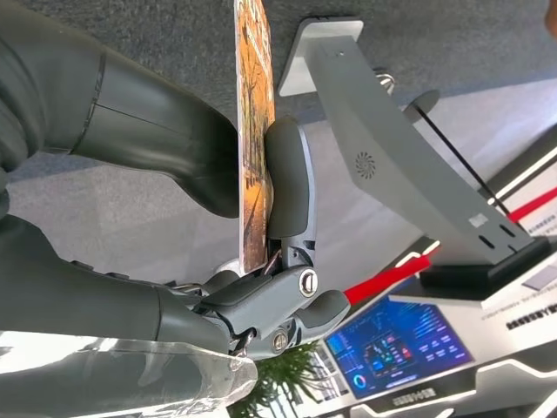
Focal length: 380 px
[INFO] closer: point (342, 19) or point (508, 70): Point (342, 19)
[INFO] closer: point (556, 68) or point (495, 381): Point (556, 68)
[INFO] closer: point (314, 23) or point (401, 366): Point (314, 23)
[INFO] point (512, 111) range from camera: 3.51 m
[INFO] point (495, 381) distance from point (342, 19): 6.85 m
